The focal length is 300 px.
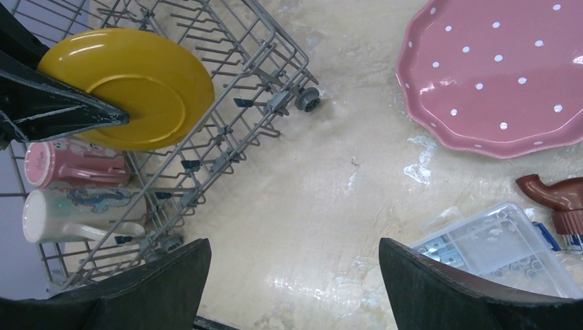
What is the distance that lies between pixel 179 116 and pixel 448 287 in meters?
0.28

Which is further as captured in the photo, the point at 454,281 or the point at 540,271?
the point at 540,271

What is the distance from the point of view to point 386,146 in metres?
0.37

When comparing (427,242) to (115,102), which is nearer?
(115,102)

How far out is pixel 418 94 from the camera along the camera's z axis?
32.4cm

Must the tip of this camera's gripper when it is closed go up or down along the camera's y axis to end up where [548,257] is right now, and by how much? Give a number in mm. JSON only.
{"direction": "down", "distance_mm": 42}

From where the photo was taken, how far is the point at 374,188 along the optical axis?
374 millimetres

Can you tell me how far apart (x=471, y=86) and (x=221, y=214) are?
1.255 feet

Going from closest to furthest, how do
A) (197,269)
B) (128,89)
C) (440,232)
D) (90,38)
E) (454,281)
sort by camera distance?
(454,281) < (197,269) < (90,38) < (128,89) < (440,232)

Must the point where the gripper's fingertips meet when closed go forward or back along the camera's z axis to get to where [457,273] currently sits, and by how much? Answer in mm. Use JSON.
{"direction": "back", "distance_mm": 55}

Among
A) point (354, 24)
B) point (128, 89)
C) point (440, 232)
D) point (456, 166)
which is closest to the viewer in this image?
point (128, 89)

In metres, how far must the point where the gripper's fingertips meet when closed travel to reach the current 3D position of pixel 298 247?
0.28

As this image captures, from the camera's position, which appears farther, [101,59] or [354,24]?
[354,24]

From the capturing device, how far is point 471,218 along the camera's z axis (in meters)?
0.29

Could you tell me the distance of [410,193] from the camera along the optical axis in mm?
354

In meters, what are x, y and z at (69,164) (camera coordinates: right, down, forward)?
(-0.356, -0.007, 0.463)

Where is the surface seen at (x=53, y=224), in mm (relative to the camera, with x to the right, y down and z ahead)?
(-328, 75, 396)

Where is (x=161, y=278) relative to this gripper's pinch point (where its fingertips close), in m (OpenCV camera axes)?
(-0.039, -0.002, -0.055)

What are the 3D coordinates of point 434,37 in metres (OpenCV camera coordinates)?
(0.149, -0.142, 0.319)

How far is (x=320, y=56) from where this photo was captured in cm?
42.2

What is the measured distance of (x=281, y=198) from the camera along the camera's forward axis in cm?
43.3

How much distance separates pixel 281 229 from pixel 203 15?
0.41 m

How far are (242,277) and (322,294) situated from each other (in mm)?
131

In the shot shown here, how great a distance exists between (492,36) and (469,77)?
0.144ft

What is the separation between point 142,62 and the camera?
24.6cm

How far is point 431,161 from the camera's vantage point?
13.62 inches

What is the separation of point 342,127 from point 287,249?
0.612 feet
